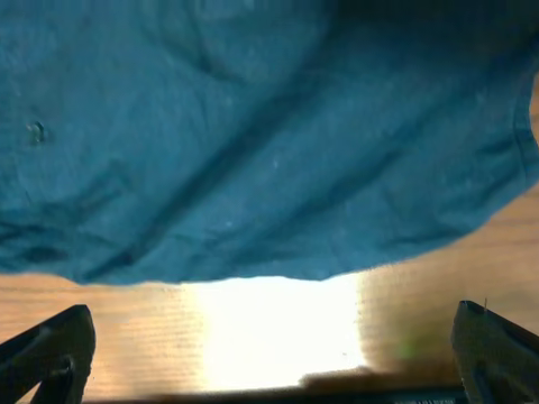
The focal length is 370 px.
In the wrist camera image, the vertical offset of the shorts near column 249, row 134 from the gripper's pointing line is 9 millimeters up.
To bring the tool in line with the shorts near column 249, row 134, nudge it left.
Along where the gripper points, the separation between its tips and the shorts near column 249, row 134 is 174 millimeters.
